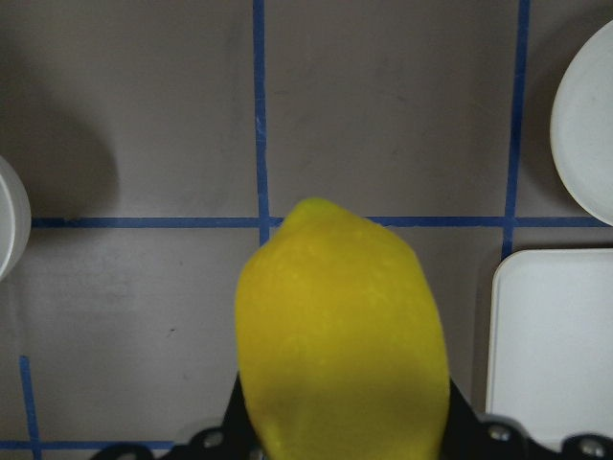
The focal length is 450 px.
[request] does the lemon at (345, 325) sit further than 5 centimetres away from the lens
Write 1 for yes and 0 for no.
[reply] 1
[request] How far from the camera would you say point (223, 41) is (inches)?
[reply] Looks like 15.7 inches.
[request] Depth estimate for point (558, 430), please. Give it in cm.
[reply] I'd say 47.2 centimetres.
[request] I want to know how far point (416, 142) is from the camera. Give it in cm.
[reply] Somewhere near 41.7 centimetres.
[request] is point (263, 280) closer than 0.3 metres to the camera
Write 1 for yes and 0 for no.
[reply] 1
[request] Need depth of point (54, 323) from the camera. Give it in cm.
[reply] Point (54, 323) sits about 44.6 centimetres away.
